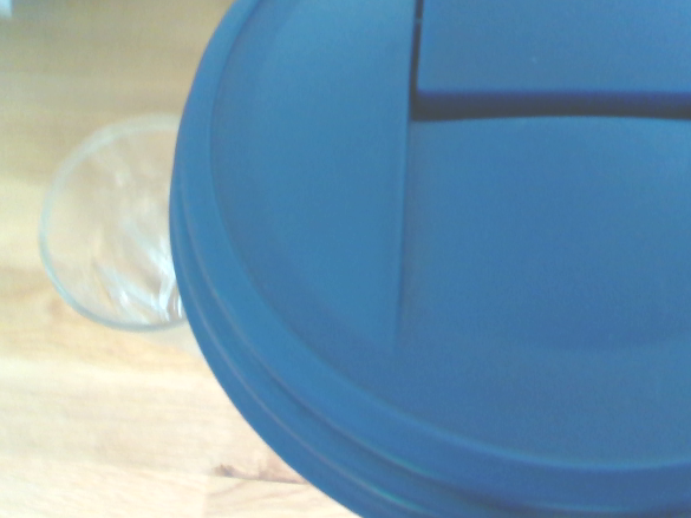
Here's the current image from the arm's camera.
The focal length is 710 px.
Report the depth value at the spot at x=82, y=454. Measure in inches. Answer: 15.3 in.
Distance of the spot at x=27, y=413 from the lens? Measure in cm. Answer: 39.4 cm.
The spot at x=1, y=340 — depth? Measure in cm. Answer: 40.5 cm.
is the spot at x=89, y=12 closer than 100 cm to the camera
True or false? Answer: True.
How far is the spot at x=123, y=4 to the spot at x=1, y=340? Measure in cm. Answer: 21.6 cm.
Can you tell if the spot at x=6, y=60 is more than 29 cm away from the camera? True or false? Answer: True.
